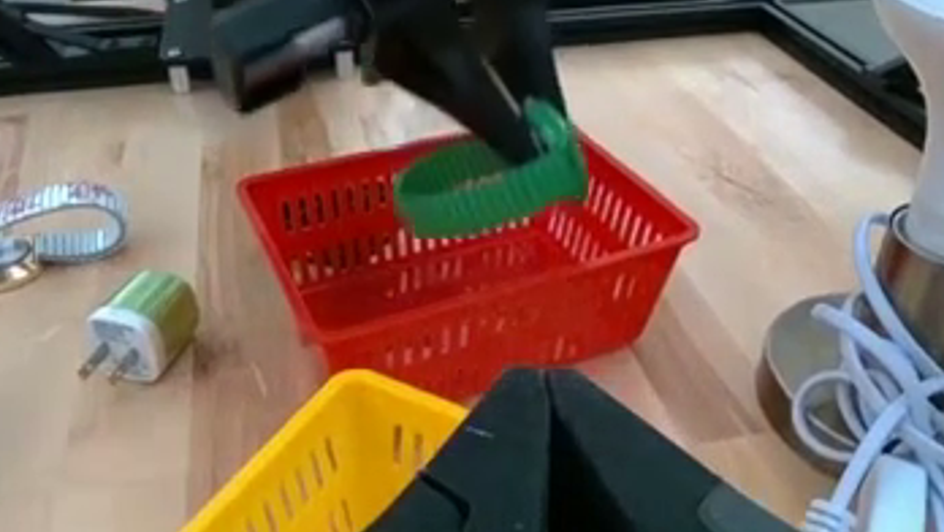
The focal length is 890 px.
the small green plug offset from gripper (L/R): Left 128 mm
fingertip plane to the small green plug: 204 mm
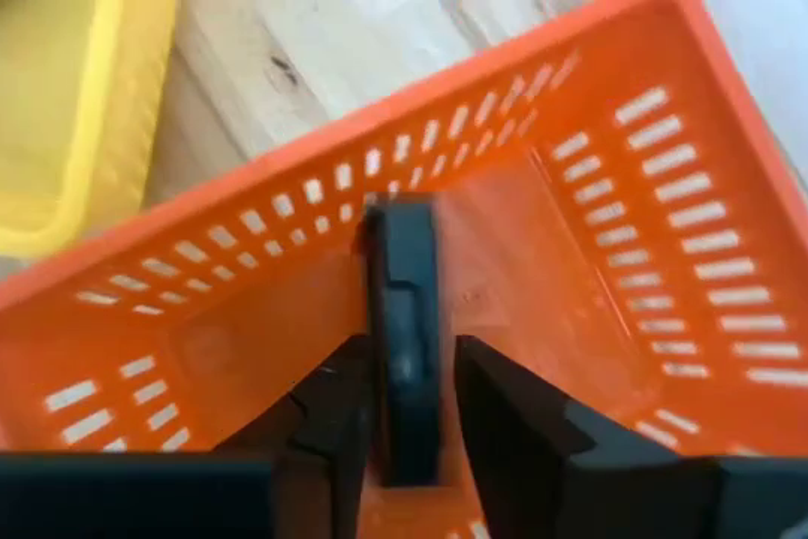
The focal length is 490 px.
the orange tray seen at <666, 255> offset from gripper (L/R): Right 67 mm
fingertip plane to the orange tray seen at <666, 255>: 23 mm
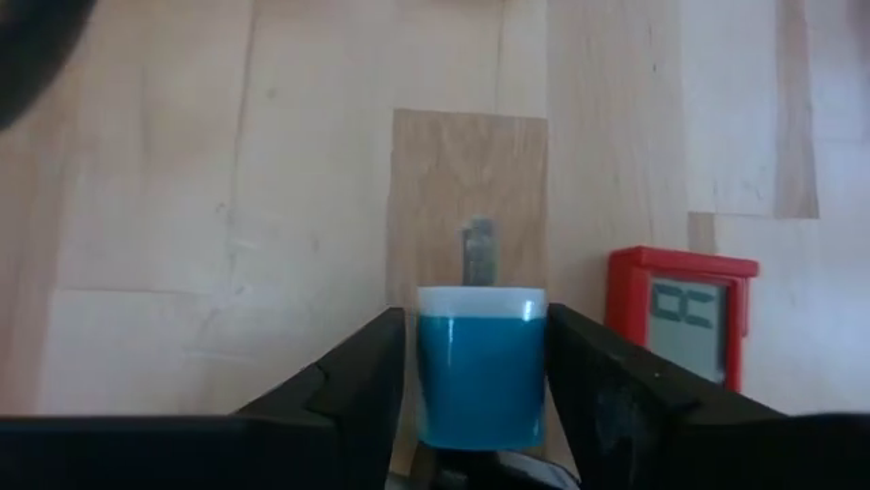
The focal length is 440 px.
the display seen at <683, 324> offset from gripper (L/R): Right 55 mm
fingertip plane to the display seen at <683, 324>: 6 mm
